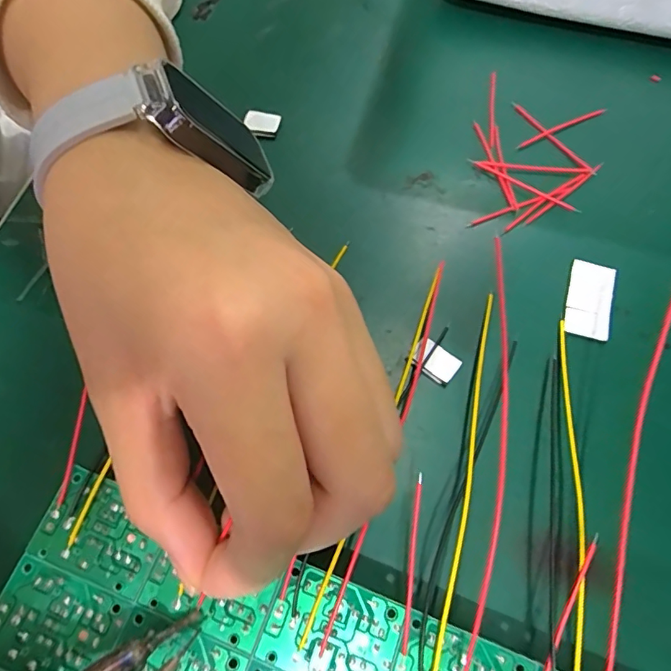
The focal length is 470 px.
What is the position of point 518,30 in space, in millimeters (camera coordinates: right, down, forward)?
(87, -146, 226)

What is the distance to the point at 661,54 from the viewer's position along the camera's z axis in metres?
0.222

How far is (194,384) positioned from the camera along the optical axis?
89 mm

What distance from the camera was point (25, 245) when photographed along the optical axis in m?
0.185

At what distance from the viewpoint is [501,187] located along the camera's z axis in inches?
7.62

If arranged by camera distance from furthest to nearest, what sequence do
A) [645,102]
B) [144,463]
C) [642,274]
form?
[645,102]
[642,274]
[144,463]

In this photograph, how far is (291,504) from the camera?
95 millimetres

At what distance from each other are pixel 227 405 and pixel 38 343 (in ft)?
0.396

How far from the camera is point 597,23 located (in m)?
0.218

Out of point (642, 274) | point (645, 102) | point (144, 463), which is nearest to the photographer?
point (144, 463)

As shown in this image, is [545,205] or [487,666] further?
[545,205]

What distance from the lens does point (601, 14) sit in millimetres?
213

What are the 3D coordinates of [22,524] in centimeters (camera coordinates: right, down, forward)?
(-9.7, 5.9, 14.7)

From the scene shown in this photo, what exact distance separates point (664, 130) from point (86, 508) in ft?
0.882

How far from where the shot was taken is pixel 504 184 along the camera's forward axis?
0.193 meters

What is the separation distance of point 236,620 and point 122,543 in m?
0.039

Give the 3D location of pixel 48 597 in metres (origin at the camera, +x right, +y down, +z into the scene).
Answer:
(-0.079, 0.072, 0.130)

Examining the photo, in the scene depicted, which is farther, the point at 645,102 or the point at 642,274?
the point at 645,102

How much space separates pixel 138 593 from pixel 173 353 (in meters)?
0.082

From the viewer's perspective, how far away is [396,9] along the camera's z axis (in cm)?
23.2

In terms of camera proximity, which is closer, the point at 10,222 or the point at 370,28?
the point at 10,222

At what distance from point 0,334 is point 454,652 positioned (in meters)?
0.182
